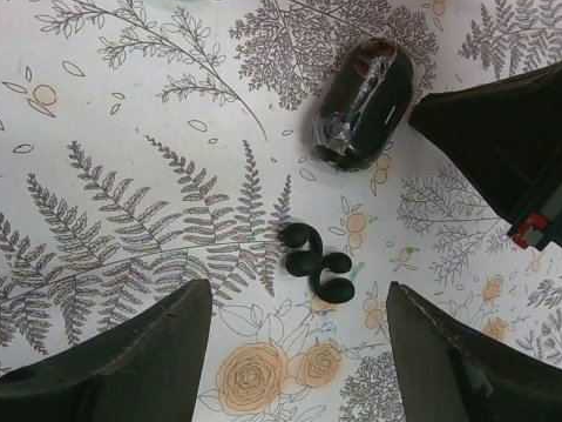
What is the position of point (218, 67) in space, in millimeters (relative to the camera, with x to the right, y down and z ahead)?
(-27, -62, 205)

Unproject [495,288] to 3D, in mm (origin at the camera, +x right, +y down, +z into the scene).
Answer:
(152, 55, 314)

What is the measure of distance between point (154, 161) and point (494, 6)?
219mm

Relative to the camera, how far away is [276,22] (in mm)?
213

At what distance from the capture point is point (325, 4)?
223 mm

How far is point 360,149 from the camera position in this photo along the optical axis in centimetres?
21.6

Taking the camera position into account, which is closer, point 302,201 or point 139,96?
point 139,96

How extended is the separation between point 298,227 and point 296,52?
0.270 ft

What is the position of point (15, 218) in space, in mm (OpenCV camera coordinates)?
(-100, 3, 178)

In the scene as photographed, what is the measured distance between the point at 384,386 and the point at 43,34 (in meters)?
0.253

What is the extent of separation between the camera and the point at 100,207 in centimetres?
19.1

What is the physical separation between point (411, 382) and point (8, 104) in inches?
6.54

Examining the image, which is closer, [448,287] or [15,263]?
[15,263]

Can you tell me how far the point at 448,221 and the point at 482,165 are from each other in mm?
71

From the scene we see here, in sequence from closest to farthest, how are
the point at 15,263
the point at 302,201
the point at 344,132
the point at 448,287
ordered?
1. the point at 15,263
2. the point at 344,132
3. the point at 302,201
4. the point at 448,287

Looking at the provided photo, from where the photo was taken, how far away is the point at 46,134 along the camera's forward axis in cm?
17.9

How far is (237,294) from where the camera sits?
22.5 centimetres

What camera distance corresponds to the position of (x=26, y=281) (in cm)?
18.3

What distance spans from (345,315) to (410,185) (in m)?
0.083

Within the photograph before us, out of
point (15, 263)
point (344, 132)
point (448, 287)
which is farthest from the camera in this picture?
point (448, 287)

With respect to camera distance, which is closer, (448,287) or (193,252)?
(193,252)

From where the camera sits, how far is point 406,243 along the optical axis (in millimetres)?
269

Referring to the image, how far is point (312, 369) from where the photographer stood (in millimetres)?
253
